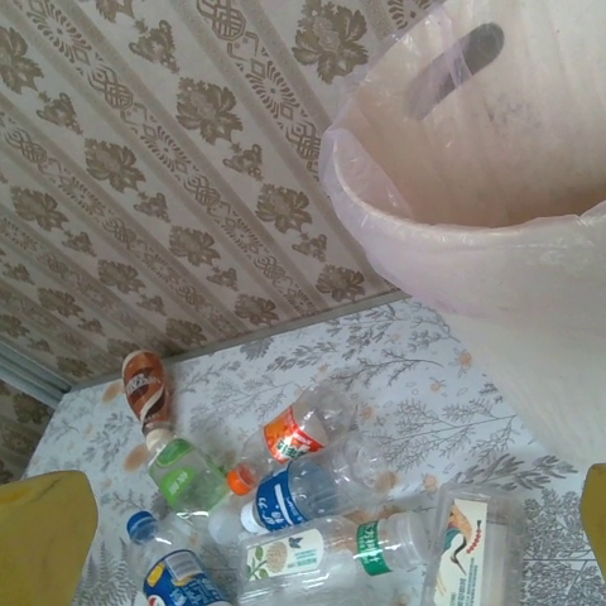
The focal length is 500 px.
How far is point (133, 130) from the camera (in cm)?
51.0
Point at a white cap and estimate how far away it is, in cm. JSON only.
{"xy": [250, 523], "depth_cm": 48.4}
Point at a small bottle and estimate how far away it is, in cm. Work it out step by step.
Position in the image: (321, 415)
Edge pixels: (228, 477), (346, 397)
Size in pixels = sqrt((346 - 228)^2 + (477 - 397)^2) = 143 px
Actual size ≈ 15.4 cm
Distance = focal length * actual size / size in pixels = 500 * 15.4 / 143 = 53.8 cm
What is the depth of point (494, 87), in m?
0.35
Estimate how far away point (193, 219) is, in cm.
59.5
